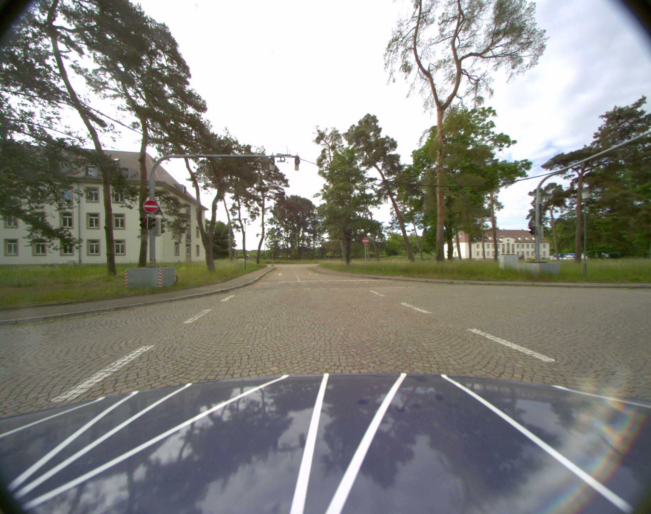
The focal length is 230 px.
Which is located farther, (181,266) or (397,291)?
(181,266)

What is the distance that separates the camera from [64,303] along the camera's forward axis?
7869mm

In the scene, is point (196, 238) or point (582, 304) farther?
point (196, 238)

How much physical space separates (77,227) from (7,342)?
120ft

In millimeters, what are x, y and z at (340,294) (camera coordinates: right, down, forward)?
(654, 1584, 10485)

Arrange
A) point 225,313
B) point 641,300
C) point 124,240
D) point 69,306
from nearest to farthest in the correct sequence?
point 225,313 → point 69,306 → point 641,300 → point 124,240

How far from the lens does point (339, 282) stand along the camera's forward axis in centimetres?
1539

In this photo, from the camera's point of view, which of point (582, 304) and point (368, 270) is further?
point (368, 270)

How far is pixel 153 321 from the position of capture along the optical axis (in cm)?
628

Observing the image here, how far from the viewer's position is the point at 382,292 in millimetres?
10937

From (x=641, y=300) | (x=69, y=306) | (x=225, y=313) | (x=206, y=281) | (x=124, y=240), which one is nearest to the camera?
(x=225, y=313)

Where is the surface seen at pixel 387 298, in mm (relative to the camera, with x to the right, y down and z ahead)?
(2503, 1604, 9413)

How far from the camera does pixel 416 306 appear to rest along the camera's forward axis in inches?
311

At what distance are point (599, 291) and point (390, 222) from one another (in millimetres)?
57367

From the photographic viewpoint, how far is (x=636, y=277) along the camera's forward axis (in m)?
13.3

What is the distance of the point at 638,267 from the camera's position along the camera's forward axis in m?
14.2

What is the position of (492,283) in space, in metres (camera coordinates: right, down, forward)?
(10.35, 1.51, 14.26)

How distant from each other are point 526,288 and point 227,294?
15.9 m

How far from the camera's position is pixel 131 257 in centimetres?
3101

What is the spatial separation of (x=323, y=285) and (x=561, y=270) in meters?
16.7

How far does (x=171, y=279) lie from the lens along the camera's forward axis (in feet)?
37.1

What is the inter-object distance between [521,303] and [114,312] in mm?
13837

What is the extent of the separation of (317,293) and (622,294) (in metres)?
13.7
